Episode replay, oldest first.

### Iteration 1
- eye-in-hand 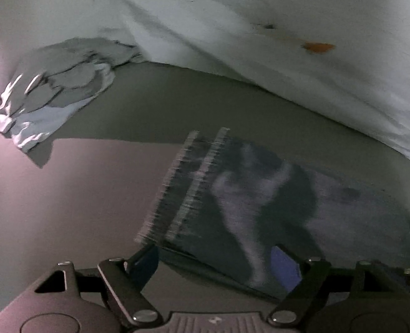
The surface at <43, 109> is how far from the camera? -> Approx. 37.1 centimeters

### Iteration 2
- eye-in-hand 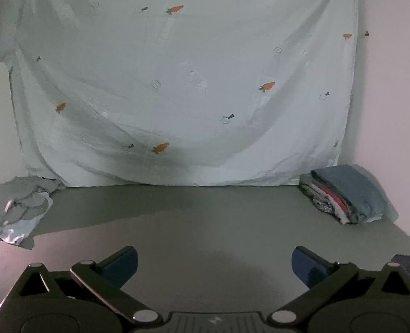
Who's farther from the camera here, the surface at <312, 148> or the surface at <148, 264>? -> The surface at <312, 148>
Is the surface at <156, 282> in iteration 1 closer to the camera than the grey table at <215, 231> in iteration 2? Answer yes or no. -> Yes
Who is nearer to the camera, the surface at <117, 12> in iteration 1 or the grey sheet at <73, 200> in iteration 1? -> The grey sheet at <73, 200> in iteration 1
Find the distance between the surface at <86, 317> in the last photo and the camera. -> Approx. 5.2 centimeters
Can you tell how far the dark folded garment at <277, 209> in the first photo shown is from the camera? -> Approx. 29.4 centimeters
